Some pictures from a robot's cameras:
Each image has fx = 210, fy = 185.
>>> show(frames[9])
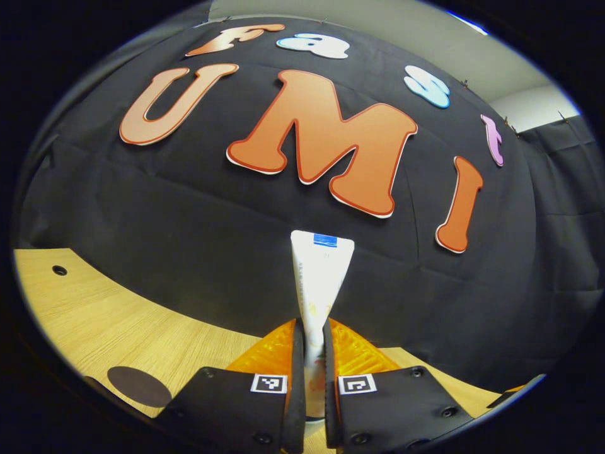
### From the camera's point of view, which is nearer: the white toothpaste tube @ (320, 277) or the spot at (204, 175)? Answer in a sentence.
Of the white toothpaste tube @ (320, 277) and the spot at (204, 175), the one in front from the camera's view is the white toothpaste tube @ (320, 277).

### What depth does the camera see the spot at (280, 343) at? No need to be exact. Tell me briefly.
The spot at (280, 343) sits 9 cm from the camera.

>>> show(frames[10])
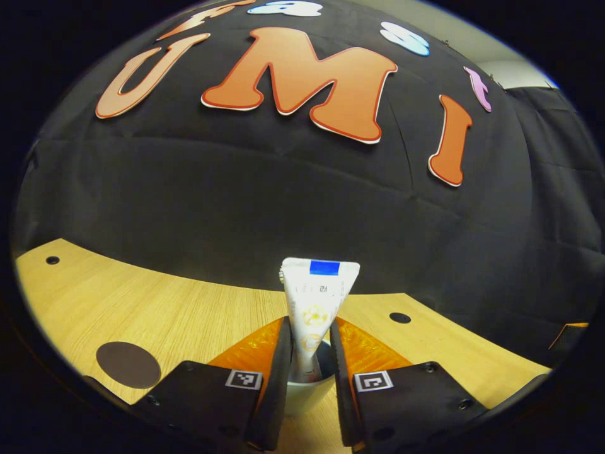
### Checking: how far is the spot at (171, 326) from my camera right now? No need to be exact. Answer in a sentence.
The distance between the lens and the spot at (171, 326) is 25 cm.

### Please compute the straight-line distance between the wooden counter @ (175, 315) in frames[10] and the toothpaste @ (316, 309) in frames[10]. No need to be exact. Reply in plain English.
Straight-line distance, the wooden counter @ (175, 315) in frames[10] to the toothpaste @ (316, 309) in frames[10]: 32 cm.

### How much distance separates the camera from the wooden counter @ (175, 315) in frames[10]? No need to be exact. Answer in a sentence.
From the look of it, the wooden counter @ (175, 315) in frames[10] is 28 cm from the camera.

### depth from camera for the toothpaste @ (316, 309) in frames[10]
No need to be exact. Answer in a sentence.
The range from the camera to the toothpaste @ (316, 309) in frames[10] is 11 cm.

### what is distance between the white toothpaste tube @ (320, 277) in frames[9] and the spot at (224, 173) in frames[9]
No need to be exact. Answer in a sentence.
As the crow flies, the white toothpaste tube @ (320, 277) in frames[9] to the spot at (224, 173) in frames[9] is 34 cm.

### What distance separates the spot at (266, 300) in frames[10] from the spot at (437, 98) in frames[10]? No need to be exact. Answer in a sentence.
A straight line from the spot at (266, 300) in frames[10] to the spot at (437, 98) in frames[10] would be 78 cm long.

